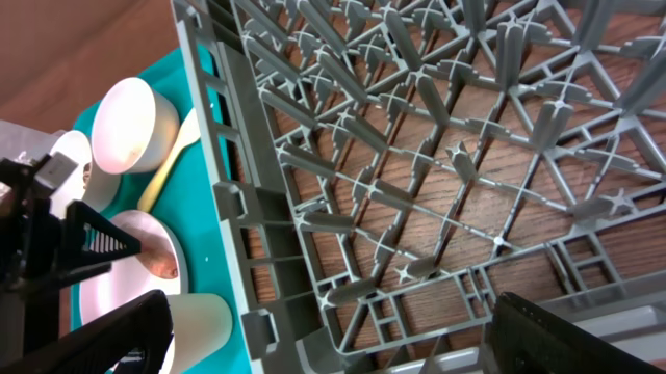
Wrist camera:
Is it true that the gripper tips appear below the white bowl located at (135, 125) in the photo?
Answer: Yes.
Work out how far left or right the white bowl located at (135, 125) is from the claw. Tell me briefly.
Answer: Estimate: 0.243 metres left.
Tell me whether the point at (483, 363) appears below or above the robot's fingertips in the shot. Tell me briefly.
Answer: In the shot, the point at (483, 363) is below the robot's fingertips.
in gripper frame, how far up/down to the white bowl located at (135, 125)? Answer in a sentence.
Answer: Shift 0.033 metres down.
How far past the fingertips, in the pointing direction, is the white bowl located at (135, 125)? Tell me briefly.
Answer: 0.335 metres ahead.
